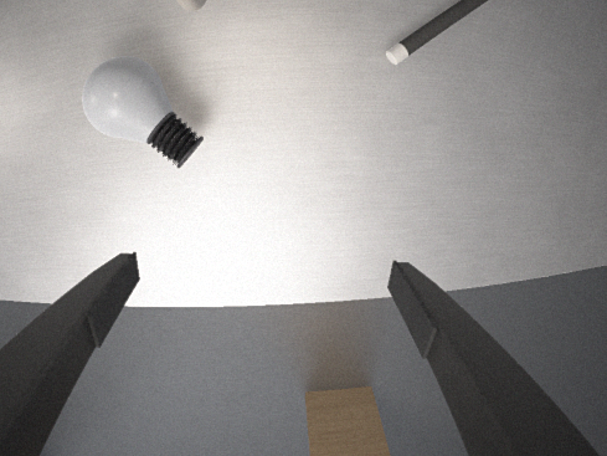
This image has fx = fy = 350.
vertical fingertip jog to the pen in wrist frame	Up 10.8 cm.
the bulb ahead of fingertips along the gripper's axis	9.5 cm.
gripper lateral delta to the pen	Right 11.5 cm.
